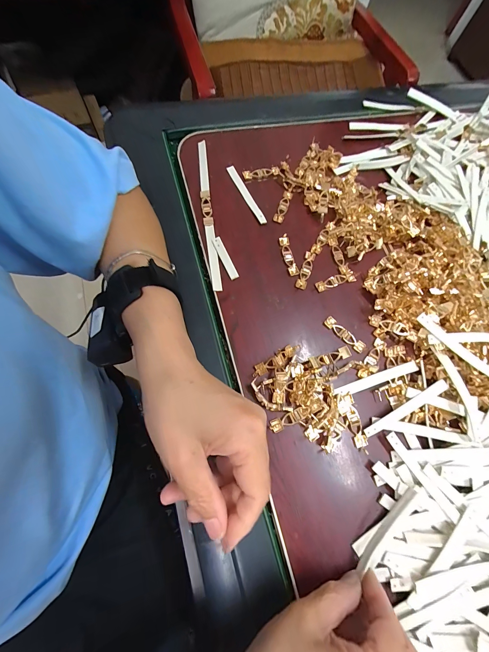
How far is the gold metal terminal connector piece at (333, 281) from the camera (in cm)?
32.1
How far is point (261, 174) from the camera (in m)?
0.358
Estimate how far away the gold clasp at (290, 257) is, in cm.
32.5
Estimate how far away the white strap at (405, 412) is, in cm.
27.0
